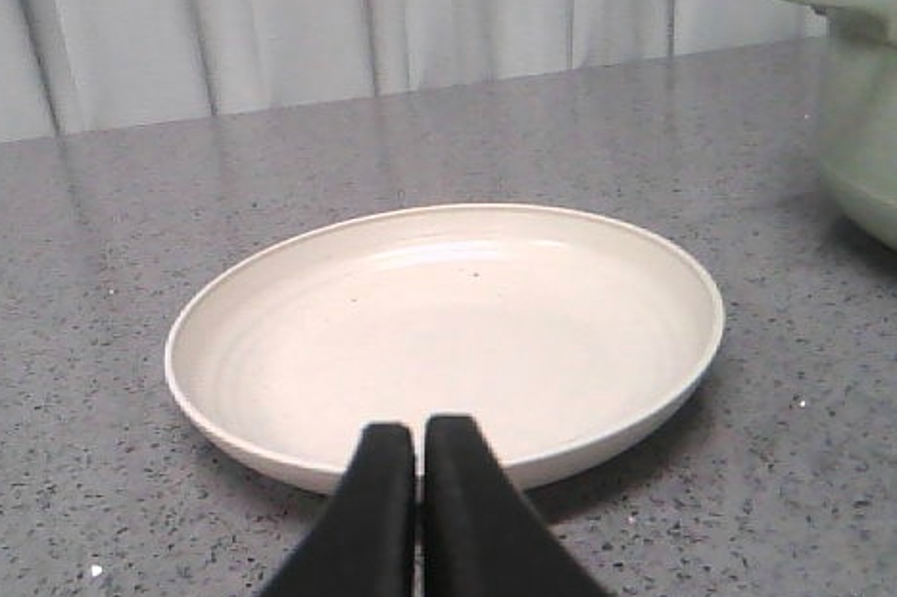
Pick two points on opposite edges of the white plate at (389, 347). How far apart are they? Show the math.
True size ≈ 18.1 cm
Endpoints: (165, 352), (720, 342)
Size in pixels = √((720 − 165)² + (352 − 342)²) = 555 px
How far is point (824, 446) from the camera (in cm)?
28.2
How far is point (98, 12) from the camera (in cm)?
69.9
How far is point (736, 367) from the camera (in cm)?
32.4
